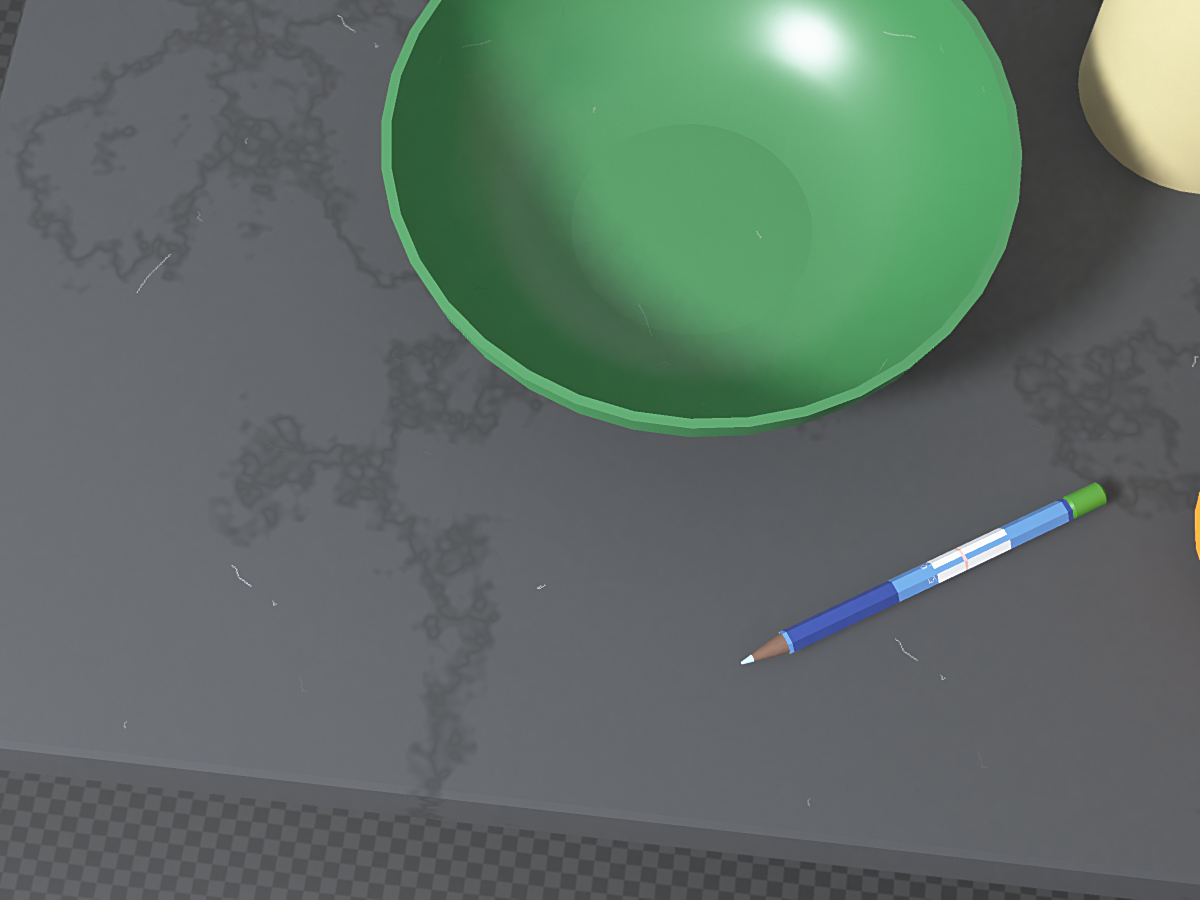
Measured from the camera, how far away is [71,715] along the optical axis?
2.109 feet

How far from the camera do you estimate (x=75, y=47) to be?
2.419ft

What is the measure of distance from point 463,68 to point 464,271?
0.227 ft

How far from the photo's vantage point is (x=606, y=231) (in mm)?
707

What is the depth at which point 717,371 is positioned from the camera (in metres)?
0.685

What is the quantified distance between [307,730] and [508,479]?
9.9 centimetres

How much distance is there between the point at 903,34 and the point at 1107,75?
68mm

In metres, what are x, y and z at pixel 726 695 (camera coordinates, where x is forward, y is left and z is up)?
(0.648, -0.038, -0.073)

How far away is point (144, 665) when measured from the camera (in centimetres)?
64.9

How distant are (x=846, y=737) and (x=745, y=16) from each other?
0.242 metres

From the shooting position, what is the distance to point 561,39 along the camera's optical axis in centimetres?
71.6

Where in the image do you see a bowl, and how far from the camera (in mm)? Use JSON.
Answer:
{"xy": [702, 196], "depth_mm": 713}

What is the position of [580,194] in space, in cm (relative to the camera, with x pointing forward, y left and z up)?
(71.2, 0.6, 8.3)

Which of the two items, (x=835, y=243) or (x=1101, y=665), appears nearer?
(x=1101, y=665)

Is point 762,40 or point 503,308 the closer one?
point 503,308

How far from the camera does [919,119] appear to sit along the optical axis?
70.1cm

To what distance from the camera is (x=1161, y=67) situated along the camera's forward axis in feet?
2.213
